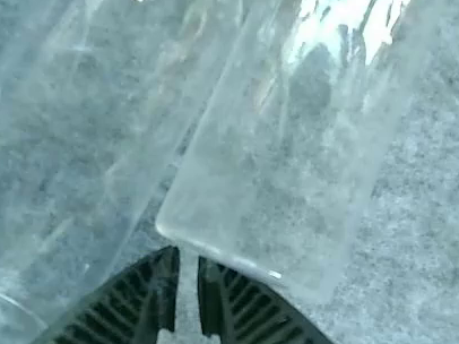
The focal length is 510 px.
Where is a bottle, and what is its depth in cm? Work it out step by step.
Pixel: (270, 190)
Opposite edges: (237, 41), (400, 111)
Size in pixels = √((400 - 237)² + (111 - 41)²) = 177 px
Actual size ≈ 5.0 cm
Distance from the camera = focal length × actual size / size in pixels = 510 × 5.0 / 177 = 14.4 cm
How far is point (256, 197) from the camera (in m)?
0.134
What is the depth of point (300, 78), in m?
0.139
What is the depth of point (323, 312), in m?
0.137
